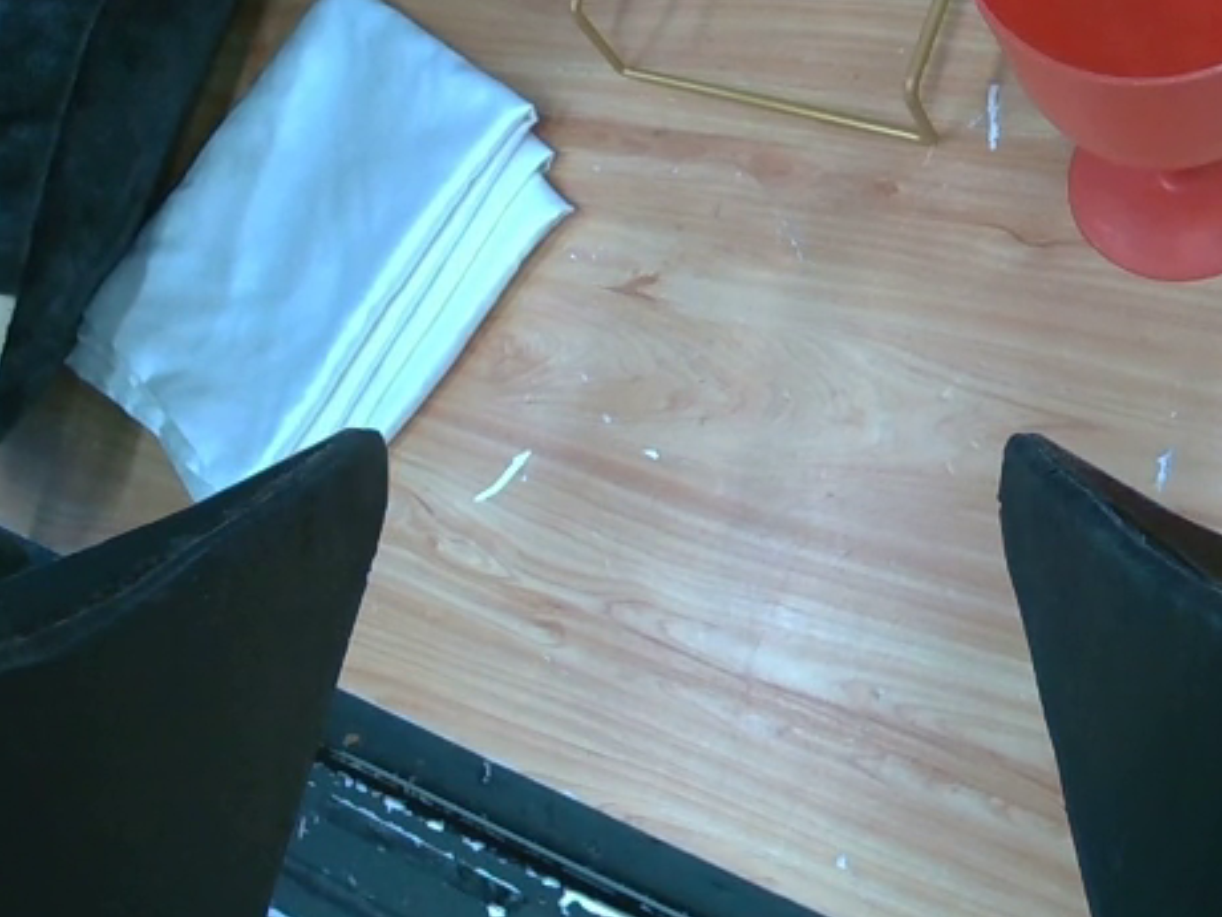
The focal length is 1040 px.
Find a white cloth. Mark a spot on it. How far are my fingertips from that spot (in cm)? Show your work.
Where the fingertips would meet: at (688, 462), depth ≈ 14.9 cm
White cloth: at (349, 227), depth ≈ 48.7 cm
Ahead = object depth − fingertip depth = 48.7 − 14.9 = 33.8 cm
Right of the fingertips ≈ -17.5 cm
Down from the fingertips ≈ -6.6 cm
Straight-line distance = √(ahead² + right² + down²) = √(33.8² + (-17.5)² + (-6.6)²) = 38.6 cm
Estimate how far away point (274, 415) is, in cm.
46.9
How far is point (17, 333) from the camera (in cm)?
44.8
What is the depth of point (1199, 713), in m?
0.088
